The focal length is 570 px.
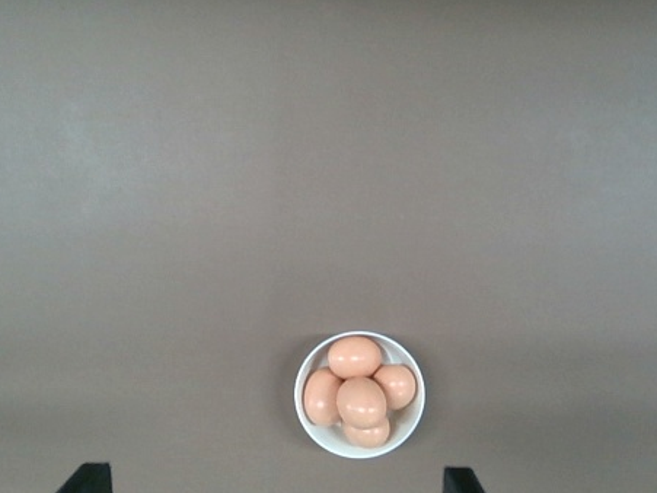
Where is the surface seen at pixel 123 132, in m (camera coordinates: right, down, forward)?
(-0.199, -0.111, 0.548)

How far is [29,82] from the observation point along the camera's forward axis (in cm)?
54.8

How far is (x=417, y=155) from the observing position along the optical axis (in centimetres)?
54.6

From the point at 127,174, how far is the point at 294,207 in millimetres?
167

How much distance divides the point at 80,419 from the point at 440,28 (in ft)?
1.714

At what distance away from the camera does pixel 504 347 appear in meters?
0.551

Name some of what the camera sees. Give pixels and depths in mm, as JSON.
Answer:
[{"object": "bowl", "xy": [360, 397], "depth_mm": 487}]

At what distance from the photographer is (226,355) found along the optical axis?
555 mm

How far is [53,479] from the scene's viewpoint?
561 mm

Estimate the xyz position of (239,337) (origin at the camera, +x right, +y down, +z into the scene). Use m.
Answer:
(-0.088, 0.090, 0.554)

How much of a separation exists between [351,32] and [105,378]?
416mm

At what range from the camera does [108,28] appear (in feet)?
1.789

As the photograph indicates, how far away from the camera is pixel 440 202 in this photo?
1.795 ft

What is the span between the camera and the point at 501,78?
1.779 ft

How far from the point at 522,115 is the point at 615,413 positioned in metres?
0.306
